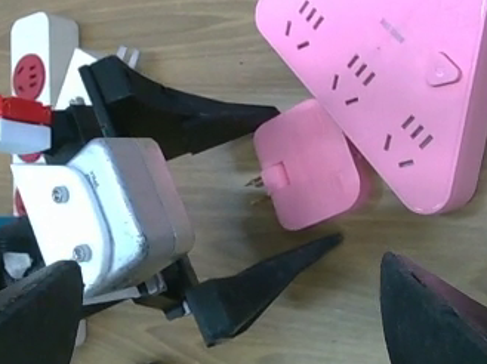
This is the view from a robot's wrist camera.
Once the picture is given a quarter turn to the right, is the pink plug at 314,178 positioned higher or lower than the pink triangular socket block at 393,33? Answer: Higher
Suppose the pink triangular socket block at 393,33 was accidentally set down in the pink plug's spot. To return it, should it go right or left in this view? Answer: Right
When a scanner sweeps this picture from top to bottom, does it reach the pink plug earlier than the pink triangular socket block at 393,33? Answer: No
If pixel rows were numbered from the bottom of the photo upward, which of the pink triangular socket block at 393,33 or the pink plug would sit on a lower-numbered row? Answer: The pink plug
